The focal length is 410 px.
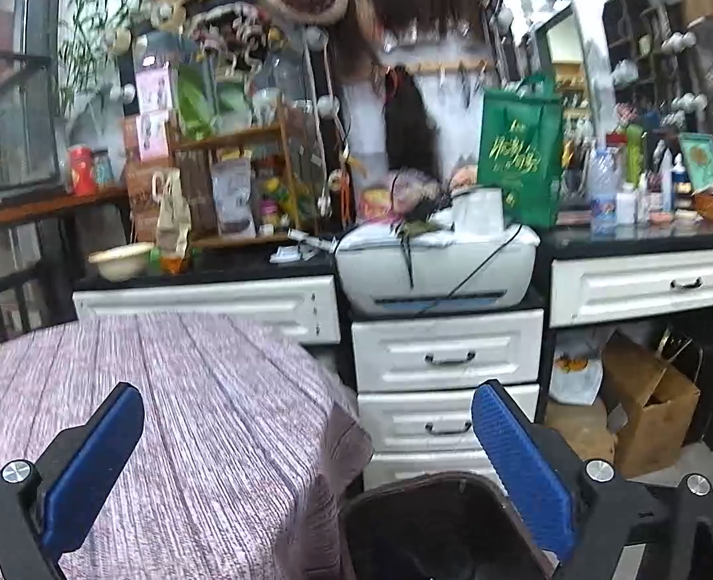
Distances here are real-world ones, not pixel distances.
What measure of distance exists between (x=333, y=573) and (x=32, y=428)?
1.272ft

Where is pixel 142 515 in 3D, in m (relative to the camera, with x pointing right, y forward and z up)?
(-0.161, 0.253, -0.180)

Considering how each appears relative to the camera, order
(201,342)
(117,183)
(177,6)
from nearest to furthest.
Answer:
1. (201,342)
2. (177,6)
3. (117,183)

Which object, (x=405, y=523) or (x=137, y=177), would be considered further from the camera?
(x=137, y=177)

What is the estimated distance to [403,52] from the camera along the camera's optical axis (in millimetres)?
1063

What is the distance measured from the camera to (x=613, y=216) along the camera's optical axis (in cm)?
81.8

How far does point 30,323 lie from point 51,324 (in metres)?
0.102

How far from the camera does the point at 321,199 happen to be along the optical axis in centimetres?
116.1

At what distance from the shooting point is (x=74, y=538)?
5.9 centimetres

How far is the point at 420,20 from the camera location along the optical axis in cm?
99.5

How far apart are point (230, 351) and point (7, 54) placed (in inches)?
47.69

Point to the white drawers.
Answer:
(445, 361)

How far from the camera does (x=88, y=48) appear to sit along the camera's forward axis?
1097 mm

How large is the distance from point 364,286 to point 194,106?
2.266ft

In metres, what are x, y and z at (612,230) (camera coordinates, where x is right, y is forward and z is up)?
(0.622, 0.838, 0.133)

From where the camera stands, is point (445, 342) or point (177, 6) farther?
point (177, 6)

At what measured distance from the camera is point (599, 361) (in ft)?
3.390

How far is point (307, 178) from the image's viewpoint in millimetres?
1143

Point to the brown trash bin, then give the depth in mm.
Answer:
(442, 514), 508 mm
